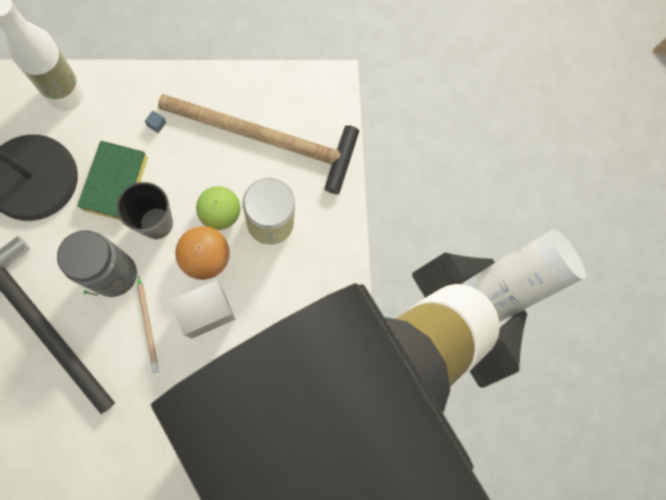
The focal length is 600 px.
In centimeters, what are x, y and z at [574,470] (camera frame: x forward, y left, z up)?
(161.1, -64.8, -59.0)

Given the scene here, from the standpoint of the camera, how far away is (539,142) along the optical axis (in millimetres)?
1806

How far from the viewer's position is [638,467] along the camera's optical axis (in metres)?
1.626

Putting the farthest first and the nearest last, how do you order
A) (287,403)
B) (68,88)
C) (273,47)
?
1. (273,47)
2. (68,88)
3. (287,403)

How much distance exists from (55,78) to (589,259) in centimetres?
146.5

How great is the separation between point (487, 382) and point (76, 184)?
0.694 m

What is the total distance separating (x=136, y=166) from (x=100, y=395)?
1.113 ft

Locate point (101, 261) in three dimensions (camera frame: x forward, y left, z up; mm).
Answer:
(759, 292, -15)

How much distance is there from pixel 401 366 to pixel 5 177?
0.848 metres

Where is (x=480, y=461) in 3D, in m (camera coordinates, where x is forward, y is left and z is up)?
(1.595, -0.391, -0.562)

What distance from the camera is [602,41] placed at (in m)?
1.897

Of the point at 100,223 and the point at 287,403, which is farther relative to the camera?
the point at 100,223

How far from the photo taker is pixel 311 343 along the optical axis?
0.737ft

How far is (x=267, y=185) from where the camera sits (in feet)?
2.743

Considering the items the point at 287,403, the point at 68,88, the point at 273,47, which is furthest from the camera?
the point at 273,47

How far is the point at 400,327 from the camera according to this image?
38.0 cm

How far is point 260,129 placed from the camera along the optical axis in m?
0.942

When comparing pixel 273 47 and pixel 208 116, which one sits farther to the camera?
pixel 273 47

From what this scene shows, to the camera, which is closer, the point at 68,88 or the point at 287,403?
the point at 287,403

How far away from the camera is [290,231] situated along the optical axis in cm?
91.8

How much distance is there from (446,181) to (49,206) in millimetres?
1151

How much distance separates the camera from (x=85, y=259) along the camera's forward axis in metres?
0.758

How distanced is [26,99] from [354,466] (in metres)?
0.937
